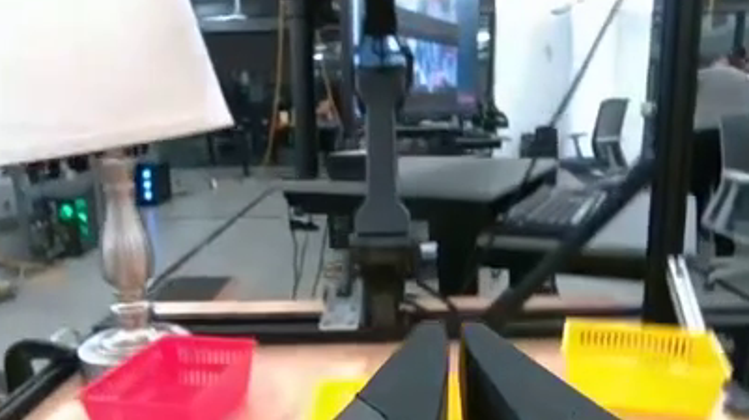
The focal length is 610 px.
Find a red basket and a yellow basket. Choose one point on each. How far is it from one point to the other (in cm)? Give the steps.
Red basket: at (176, 407), depth ≈ 51.0 cm
Yellow basket: at (650, 370), depth ≈ 57.5 cm
Gap in the image plane ≈ 42.9 cm
Depth gap = 57.5 - 51.0 = 6.5 cm
Distance = √(gap in the image plane² + depth gap²) = √(42.9² + 6.5²) = 43.4 cm
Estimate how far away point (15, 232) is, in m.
4.518
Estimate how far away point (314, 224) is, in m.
1.316
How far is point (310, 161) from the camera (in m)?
1.271
